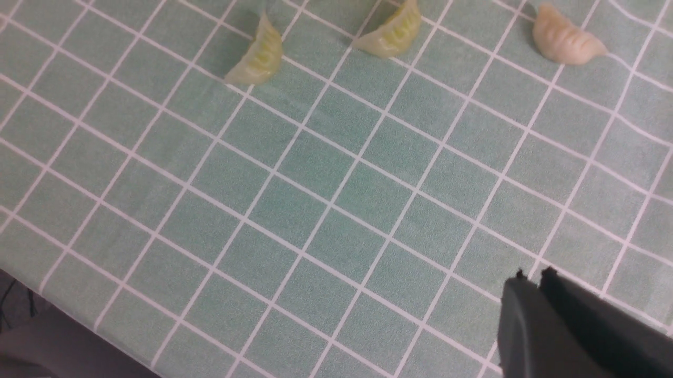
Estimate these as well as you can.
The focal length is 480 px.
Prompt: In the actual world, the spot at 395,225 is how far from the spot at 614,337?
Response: Approximately 25.3 centimeters.

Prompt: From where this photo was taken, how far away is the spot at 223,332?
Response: It's roughly 32.7 centimeters from the lens.

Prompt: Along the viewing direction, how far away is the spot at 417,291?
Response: The depth is 32.8 centimeters.

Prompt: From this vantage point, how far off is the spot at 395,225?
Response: 33.7 centimeters, roughly.

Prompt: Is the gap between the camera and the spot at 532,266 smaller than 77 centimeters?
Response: Yes.

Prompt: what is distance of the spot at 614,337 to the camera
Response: About 8.4 centimeters.

